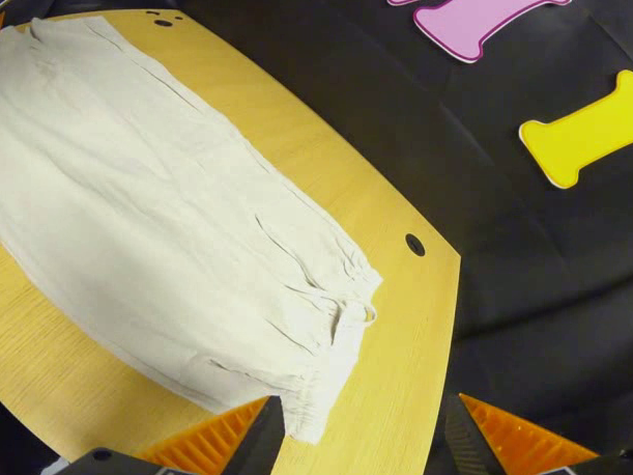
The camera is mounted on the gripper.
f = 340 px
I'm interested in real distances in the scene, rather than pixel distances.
**Question:** Calculate the distance from the point at (322,277) to the point at (413,111).
**Answer:** 455 millimeters

**Question:** Is the point at (439,328) at less than 300 millimeters from the camera? Return a boolean.
**Answer:** false

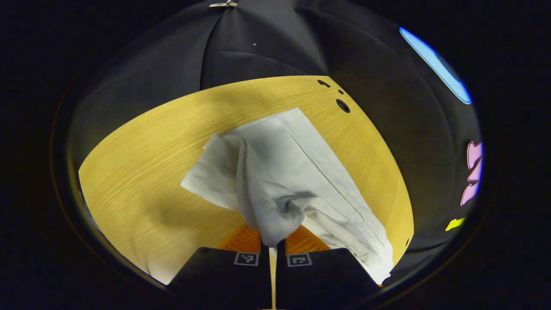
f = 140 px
**Question:** Calculate the distance from the point at (280,91) to the point at (345,130).
**Answer:** 165 millimeters

**Question:** Is the point at (388,165) at less than 140 millimeters from the camera? Return a boolean.
**Answer:** false

